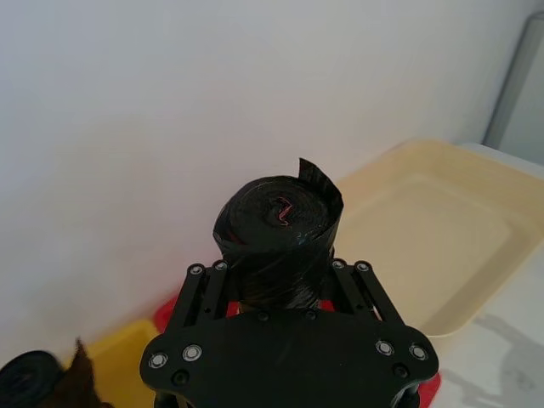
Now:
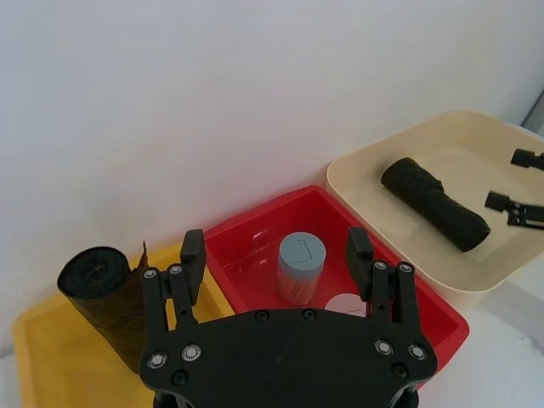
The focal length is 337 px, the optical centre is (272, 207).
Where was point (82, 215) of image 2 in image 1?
[23, 312]
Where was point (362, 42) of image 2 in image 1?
[294, 96]
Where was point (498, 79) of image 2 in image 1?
[446, 104]
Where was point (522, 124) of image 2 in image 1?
[483, 141]
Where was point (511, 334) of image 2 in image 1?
[495, 369]
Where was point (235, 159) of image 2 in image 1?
[183, 227]
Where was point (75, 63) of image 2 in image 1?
out of view
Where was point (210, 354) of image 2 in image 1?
on the gripper
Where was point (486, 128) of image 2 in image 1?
[443, 153]
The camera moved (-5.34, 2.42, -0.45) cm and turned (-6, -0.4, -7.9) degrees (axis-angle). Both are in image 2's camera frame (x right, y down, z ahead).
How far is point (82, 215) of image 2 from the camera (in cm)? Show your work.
Match in image 1: (23, 312)
Lens distortion: small
Corrected for the turn = (23, 312) rotated by (6, 0.4, 7.9) degrees = (22, 240)
Shift in x = 22 - 82 = -60 px
Pixels from centre = 22 - 272 = -250 px
Depth = (focal length * move right - pixels from centre * move ahead) / shift = (337 * (-5.34) - (-250) * (-0.45)) / (-60) = (-1799.58 - 112.5) / (-60) = -1912.08 / (-60) = 31.9 cm
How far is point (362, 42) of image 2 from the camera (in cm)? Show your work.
Match in image 1: (294, 96)
Lens distortion: small
Corrected for the turn = (294, 96) rotated by (6, 0.4, 7.9) degrees = (315, 60)
Shift in x = 315 - 362 = -47 px
Pixels from centre = 315 - 272 = 43 px
Depth = (focal length * move right - pixels from centre * move ahead) / shift = (337 * (-5.34) - 43 * (-0.45)) / (-47) = (-1799.58 - (-19.35)) / (-47) = -1780.23 / (-47) = 37.9 cm
